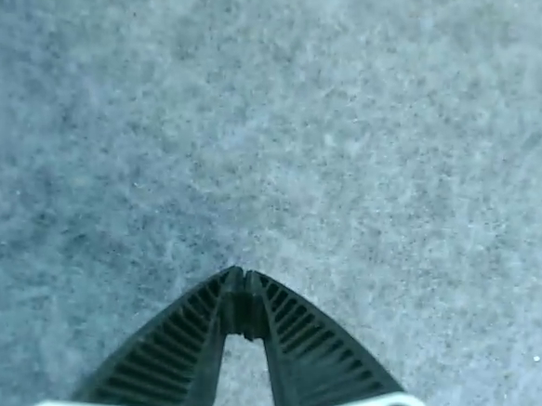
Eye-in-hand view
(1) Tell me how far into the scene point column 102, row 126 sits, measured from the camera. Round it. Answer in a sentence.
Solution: Its depth is about 0.14 metres.
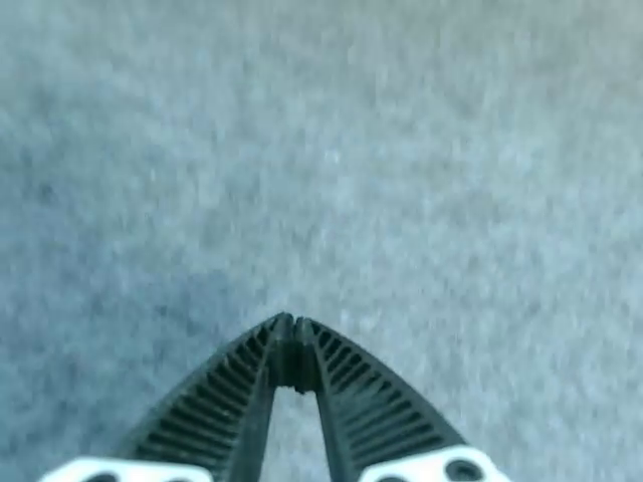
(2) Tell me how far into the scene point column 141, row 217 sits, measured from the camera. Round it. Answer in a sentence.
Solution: Its depth is about 0.17 metres.
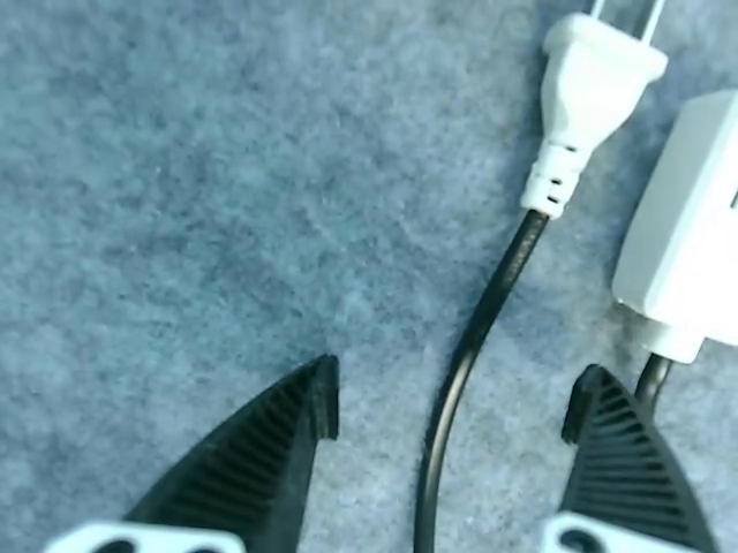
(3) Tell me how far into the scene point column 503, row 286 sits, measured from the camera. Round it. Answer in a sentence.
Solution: Its depth is about 0.12 metres.
